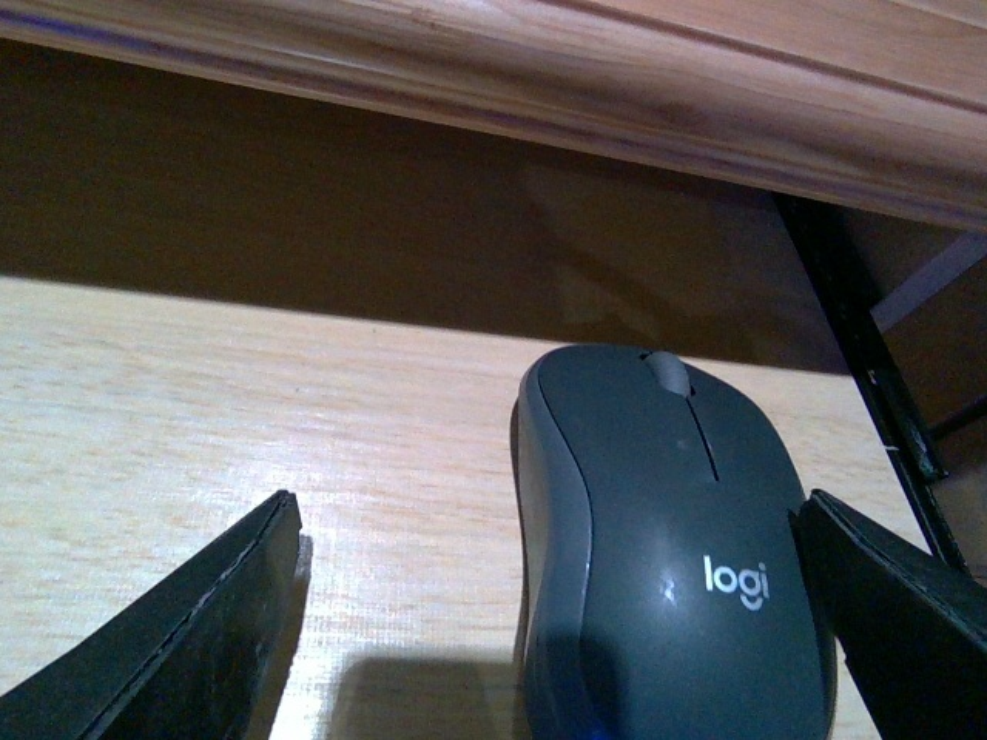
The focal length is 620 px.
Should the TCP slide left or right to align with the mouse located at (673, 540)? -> right
